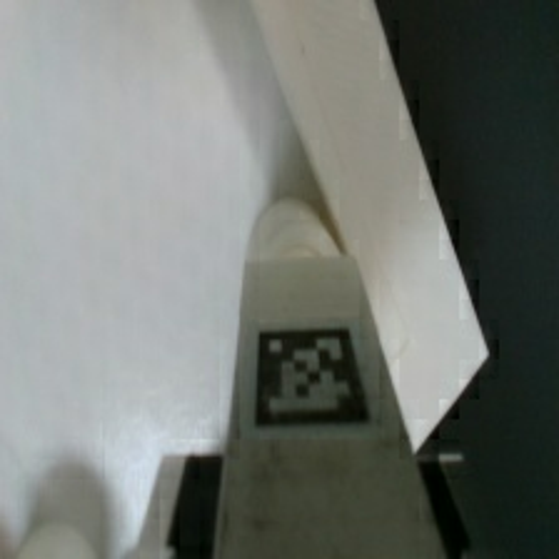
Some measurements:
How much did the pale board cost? Can't tell from the photo.
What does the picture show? A blurry close-up of a grey part with a black-and-white square marker over a pale surface, beside a pale board and a dark area.
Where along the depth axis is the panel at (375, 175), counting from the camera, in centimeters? 11.9 cm.
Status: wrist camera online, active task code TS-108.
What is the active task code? The active task code is TS-108.
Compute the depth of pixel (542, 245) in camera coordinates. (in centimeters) 15.7 cm.
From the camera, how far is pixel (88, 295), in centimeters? 14.1 cm.
